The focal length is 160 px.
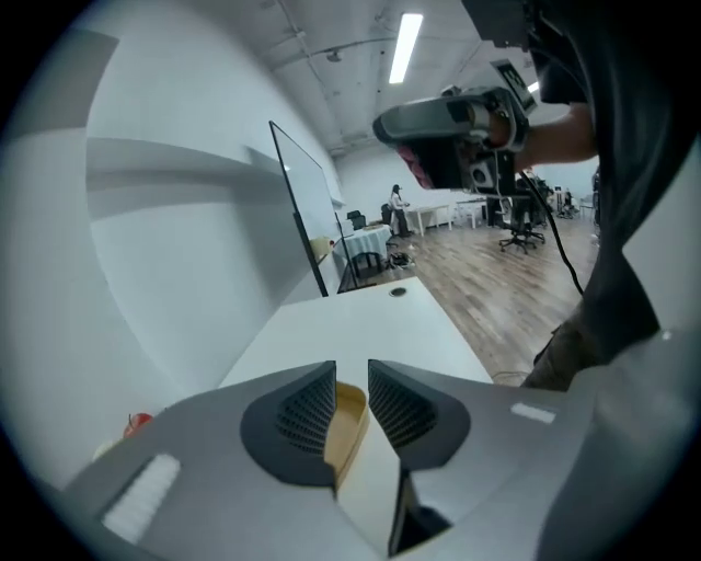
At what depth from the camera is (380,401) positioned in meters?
0.088

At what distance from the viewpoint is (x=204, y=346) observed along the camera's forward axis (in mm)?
442

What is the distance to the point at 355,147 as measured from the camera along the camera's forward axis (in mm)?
2922

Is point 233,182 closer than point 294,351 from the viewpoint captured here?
No

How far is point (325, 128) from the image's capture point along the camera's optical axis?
208.9 cm

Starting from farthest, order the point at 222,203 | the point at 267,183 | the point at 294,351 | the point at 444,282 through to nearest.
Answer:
the point at 444,282, the point at 267,183, the point at 222,203, the point at 294,351

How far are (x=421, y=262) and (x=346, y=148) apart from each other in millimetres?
2837

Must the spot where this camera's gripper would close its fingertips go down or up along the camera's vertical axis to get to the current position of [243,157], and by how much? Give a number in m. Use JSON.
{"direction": "up", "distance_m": 0.646}

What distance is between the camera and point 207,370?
425 mm

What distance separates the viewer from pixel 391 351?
1.042 feet

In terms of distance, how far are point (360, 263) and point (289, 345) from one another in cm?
233.5

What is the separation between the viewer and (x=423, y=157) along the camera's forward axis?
135mm

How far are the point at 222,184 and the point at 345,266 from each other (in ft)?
7.207

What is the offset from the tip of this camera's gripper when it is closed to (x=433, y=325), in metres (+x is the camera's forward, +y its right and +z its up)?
(0.229, 0.182, -0.048)

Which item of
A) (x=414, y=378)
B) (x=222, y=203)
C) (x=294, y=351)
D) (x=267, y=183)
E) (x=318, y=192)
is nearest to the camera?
(x=414, y=378)

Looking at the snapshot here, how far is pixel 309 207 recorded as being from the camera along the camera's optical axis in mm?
957

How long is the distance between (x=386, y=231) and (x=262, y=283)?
168.4 cm

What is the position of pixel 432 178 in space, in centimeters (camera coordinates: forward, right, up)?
(15.1, 9.1, 11.2)

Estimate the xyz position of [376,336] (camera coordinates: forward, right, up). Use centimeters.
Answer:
(36.8, 6.5, -13.0)

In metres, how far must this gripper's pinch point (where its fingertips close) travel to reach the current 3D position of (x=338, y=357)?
0.262

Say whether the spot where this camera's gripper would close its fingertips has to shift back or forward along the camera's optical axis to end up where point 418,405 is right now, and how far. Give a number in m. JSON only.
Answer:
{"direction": "back", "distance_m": 0.055}

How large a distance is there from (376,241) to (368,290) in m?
1.503

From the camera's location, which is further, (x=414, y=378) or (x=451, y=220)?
(x=451, y=220)

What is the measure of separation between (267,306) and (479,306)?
152.5 cm

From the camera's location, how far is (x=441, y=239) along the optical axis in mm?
2751

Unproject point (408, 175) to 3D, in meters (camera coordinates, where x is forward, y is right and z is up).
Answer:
(3.096, 1.289, 2.276)

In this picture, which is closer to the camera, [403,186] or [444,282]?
[444,282]
